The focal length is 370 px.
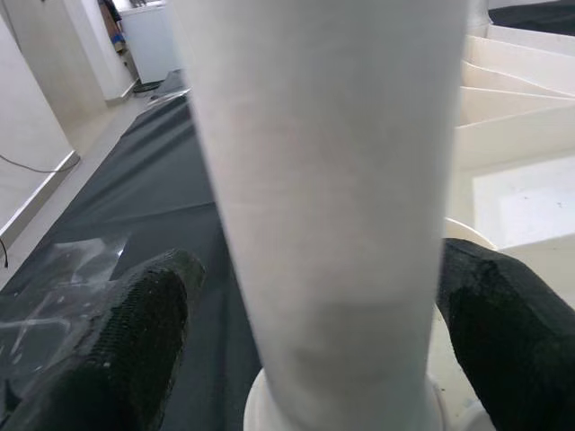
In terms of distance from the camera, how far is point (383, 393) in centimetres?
8.0

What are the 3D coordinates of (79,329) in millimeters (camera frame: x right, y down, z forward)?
(-38, 21, 65)

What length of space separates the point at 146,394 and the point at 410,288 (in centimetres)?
5.2

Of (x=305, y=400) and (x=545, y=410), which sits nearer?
(x=545, y=410)

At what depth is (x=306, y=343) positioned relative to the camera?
7.4cm

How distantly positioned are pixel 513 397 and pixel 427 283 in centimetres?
2.5

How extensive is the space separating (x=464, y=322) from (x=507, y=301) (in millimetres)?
12

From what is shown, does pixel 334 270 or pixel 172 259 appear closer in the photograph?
pixel 334 270

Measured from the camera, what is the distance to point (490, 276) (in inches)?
2.92

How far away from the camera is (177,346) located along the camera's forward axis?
8.0cm

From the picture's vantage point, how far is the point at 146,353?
69 mm

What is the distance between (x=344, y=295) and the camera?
65mm

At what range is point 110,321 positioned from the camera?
0.219 feet

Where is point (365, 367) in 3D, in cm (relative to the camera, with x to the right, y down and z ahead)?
(1.5, 3.2, 7.4)

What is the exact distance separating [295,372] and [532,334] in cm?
4.7

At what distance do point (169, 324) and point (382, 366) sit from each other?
0.045 metres

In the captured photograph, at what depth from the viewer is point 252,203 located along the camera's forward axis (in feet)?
0.202

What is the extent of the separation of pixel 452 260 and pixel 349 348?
33mm

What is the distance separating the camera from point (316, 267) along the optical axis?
0.205 ft

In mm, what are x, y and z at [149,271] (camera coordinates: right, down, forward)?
(-32, 14, 82)
